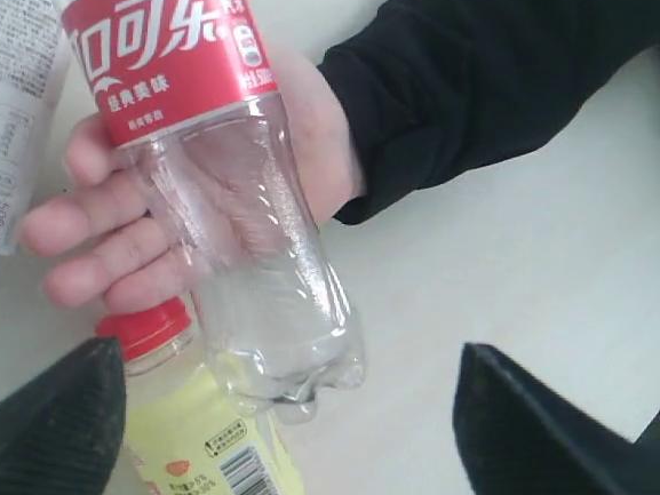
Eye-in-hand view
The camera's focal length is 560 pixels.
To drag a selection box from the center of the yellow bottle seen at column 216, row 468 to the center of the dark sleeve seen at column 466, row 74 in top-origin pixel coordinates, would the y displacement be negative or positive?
negative
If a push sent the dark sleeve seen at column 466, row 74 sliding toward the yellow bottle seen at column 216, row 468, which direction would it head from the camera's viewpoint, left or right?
left
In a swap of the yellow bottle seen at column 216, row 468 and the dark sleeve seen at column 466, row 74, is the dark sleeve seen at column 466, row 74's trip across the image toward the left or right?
left
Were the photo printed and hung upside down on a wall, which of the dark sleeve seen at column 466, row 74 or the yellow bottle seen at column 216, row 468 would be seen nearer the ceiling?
the yellow bottle
